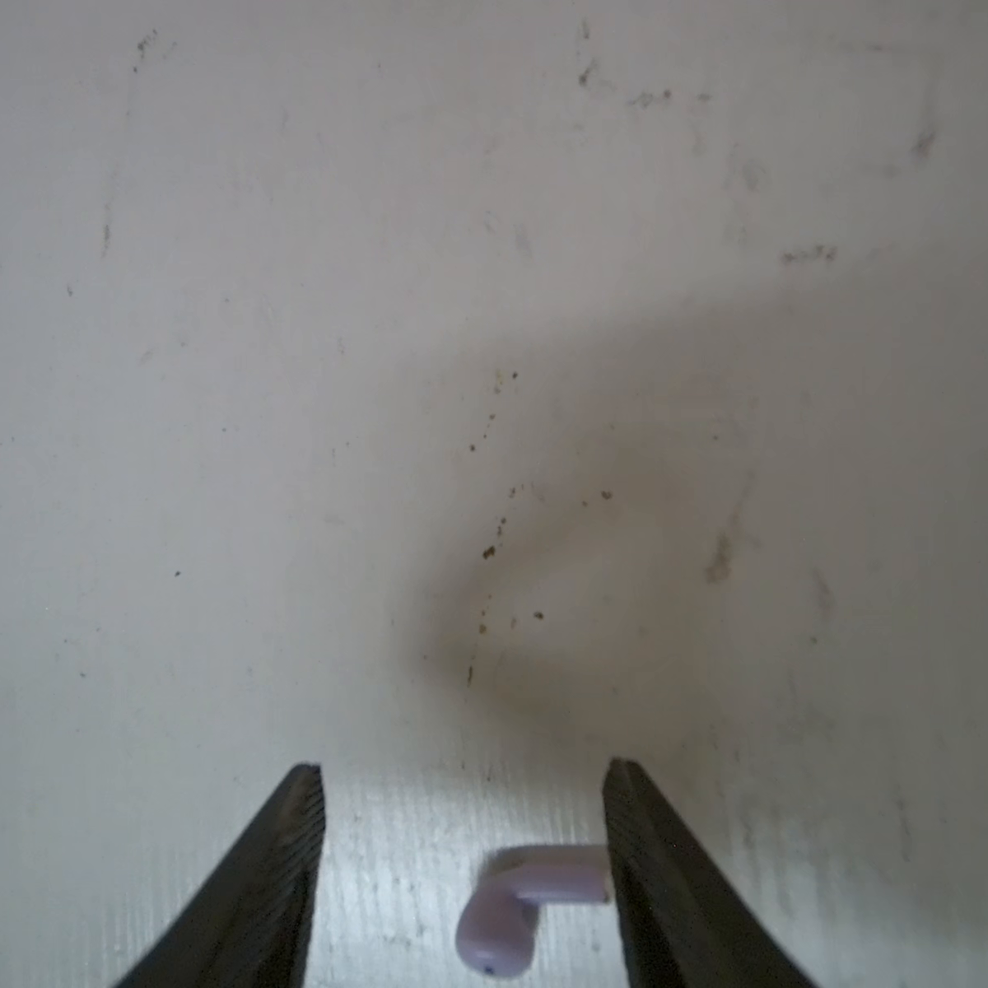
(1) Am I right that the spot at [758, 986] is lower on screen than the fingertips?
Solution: yes
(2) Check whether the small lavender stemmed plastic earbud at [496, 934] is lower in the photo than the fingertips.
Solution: yes
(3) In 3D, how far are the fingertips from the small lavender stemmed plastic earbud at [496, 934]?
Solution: approximately 1.6 in
